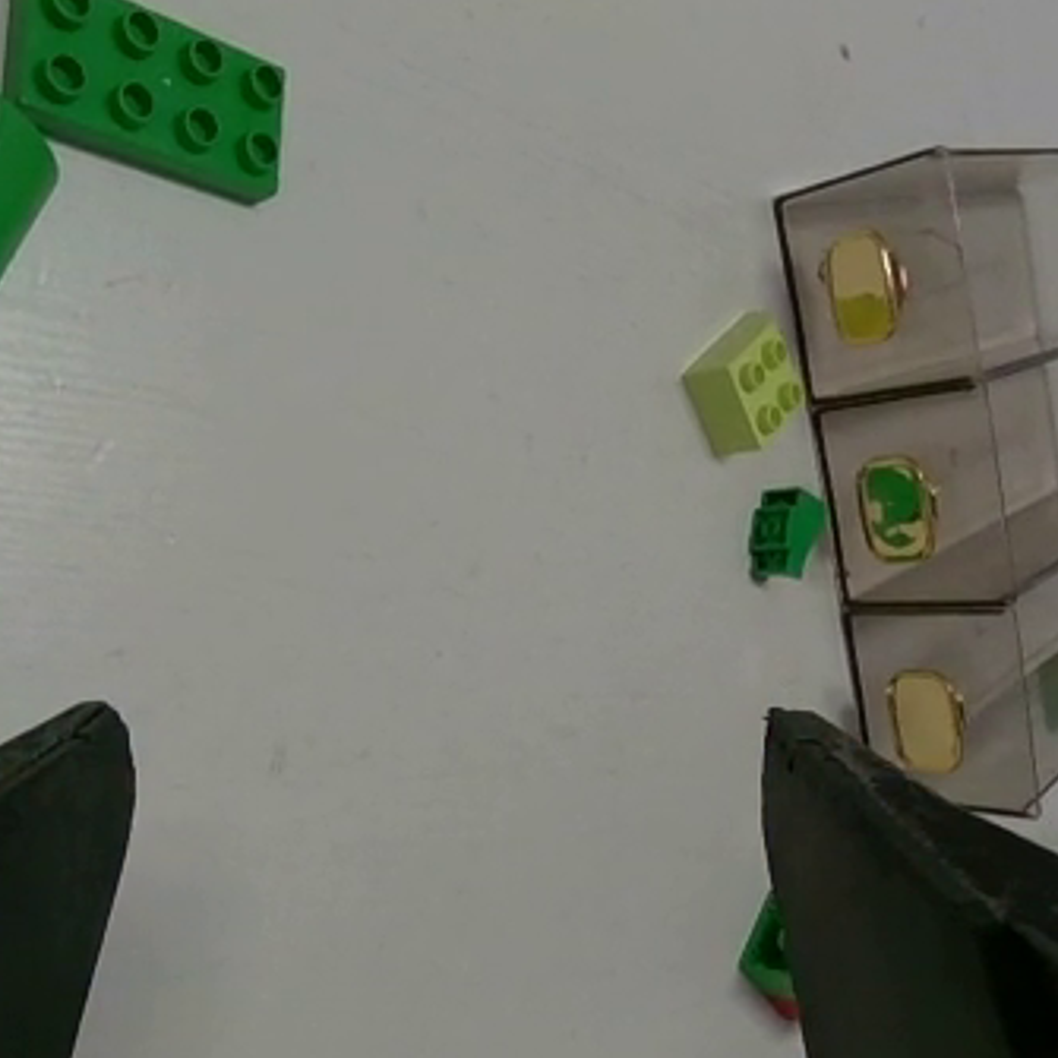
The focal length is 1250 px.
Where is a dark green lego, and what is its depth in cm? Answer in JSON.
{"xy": [784, 529], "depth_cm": 43.4}
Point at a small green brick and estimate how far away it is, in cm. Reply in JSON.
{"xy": [743, 386], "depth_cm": 40.6}
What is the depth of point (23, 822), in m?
0.116
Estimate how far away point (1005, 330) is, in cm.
58.9
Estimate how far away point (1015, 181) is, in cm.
59.7
